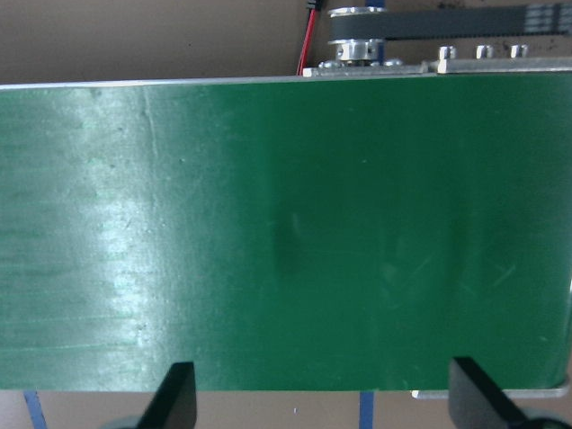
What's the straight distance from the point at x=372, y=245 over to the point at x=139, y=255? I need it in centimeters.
10.7 cm.

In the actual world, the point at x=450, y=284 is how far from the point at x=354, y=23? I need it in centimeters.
12.5 cm.

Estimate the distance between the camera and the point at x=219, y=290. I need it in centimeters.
19.7 cm.

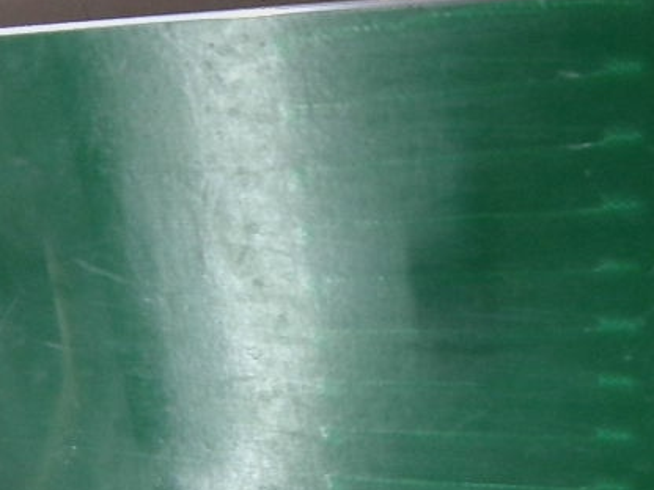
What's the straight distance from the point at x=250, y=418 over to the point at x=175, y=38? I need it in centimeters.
10.7 cm.

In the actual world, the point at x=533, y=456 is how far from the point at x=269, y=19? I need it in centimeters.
12.8 cm.

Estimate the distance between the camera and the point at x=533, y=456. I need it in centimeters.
18.7 cm.

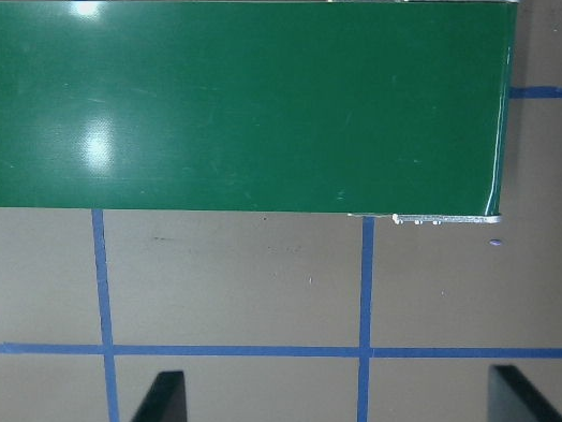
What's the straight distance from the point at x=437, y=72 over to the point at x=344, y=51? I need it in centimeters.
6.7 cm.

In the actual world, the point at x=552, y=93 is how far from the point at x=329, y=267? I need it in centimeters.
24.5 cm.

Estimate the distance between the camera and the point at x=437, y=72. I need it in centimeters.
34.4 cm.

